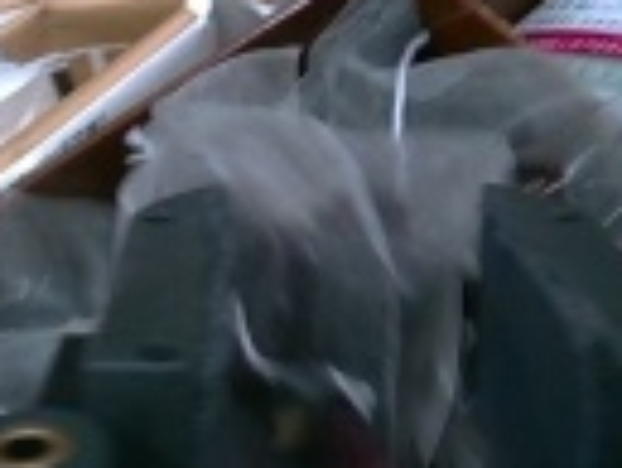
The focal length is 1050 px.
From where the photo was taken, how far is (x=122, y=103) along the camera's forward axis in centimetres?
14.2

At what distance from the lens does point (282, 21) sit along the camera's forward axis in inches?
5.80

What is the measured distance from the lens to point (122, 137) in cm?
14.0

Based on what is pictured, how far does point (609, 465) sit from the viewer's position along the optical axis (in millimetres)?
73

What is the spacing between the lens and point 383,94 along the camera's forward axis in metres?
0.136

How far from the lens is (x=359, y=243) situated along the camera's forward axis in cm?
9.4

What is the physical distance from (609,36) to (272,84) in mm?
59

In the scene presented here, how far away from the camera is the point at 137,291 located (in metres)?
0.082

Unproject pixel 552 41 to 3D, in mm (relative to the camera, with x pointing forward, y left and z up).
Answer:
(174, -40, 32)

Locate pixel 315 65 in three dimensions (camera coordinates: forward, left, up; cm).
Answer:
(14.8, -0.1, 2.4)

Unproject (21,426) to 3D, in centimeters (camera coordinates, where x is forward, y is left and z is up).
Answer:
(6.9, 1.9, -1.3)

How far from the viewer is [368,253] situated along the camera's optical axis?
93 mm

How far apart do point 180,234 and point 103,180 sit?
53 mm

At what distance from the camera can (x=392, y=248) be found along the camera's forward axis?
0.308ft

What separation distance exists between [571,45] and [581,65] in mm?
33

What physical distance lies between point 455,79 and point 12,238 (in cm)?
6.1
